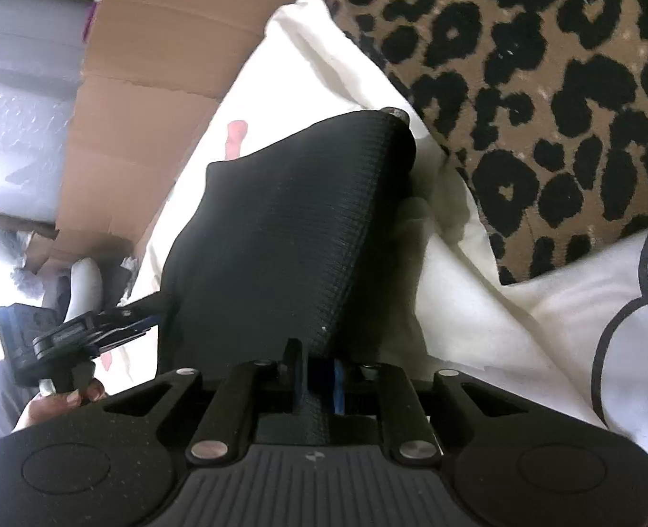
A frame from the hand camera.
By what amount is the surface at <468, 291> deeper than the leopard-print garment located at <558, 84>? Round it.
The surface at <468, 291> is farther from the camera than the leopard-print garment located at <558, 84> by 5cm.
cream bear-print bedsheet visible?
yep
